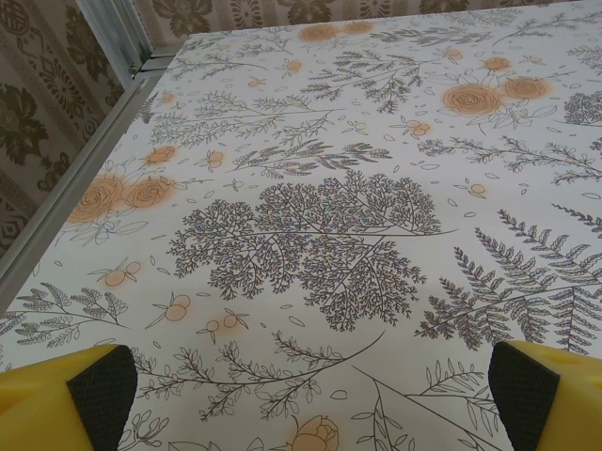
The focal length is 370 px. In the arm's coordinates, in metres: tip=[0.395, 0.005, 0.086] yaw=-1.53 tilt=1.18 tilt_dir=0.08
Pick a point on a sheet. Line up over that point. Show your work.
Sheet: at (335, 209)
Going straight down, the gripper lands at: (331, 427)
Error right in the image ~ 0.009 m
Error up in the image ~ 0.117 m
Image right, in the arm's axes = (cos(yaw), sin(yaw)) = (cos(-1.53), sin(-1.53)) = (0.041, -0.999)
Image up, in the arm's axes = (-sin(yaw), cos(yaw)) = (0.999, 0.041)
Move = error right * image right + error up * image up = 0.009 * (0.041, -0.999) + 0.117 * (0.999, 0.041) = (0.117, -0.004) m
Goal = tip + move = (0.395, 0.005) + (0.117, -0.004) = (0.512, 0.001) m
Length of the move = sqrt(0.117**2 + (-0.004)**2) = 0.117 m
Lined up to begin with (within 0.02 m)? 0.117 >= 0.02, so no
